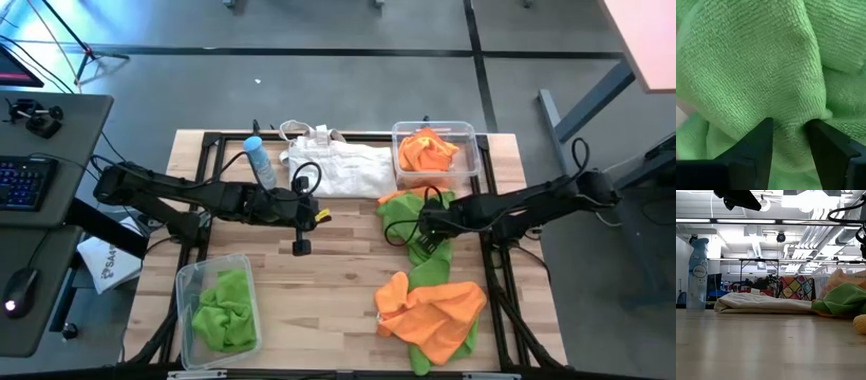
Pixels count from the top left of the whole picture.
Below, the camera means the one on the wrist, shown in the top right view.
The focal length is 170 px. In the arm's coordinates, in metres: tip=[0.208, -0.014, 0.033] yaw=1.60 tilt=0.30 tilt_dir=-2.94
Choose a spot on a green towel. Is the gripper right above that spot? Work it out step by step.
Green towel: pixel (778, 64)
Going straight down, the gripper lands at: (793, 124)
Error right in the picture ≈ -0.009 m
Error up in the picture ≈ 0.037 m
Picture right, in the arm's axes = (cos(yaw), sin(yaw)) = (cos(1.60), sin(1.60)) = (-0.029, 1.000)
Picture up, in the arm's axes = (-sin(yaw), cos(yaw)) = (-1.000, -0.029)
Move = error right × picture right + error up × picture up = -0.009 × (-0.029, 1.000) + 0.037 × (-1.000, -0.029) = (-0.037, -0.010) m
Target = tip + move = (0.208, -0.014) + (-0.037, -0.010) = (0.171, -0.024) m
Length of the move = √((-0.037)² + (-0.010)²) = 0.038 m
Lined up (within 0.02 m)? 0.038 ≥ 0.02, so no
